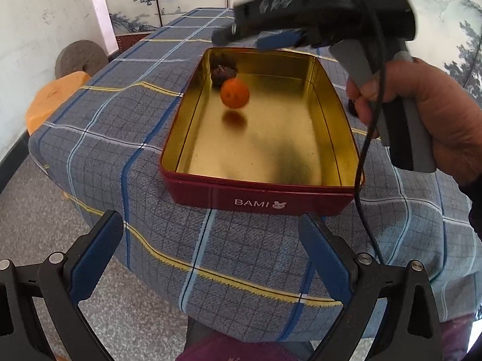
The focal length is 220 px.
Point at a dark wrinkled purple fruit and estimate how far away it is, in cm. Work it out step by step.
Position in the image: (221, 74)
Edges: (211, 80), (231, 68)
Apparent size = √((231 − 211)² + (80 − 68)²) = 23 px
Actual size ≈ 3.5 cm
Distance from the camera = focal length × actual size ÷ apparent size = 220 × 3.5 ÷ 23 = 33.5 cm
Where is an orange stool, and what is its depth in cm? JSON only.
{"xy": [50, 98], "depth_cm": 68.1}
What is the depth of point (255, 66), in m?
0.324
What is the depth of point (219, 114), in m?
0.280
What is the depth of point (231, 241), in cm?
17.8
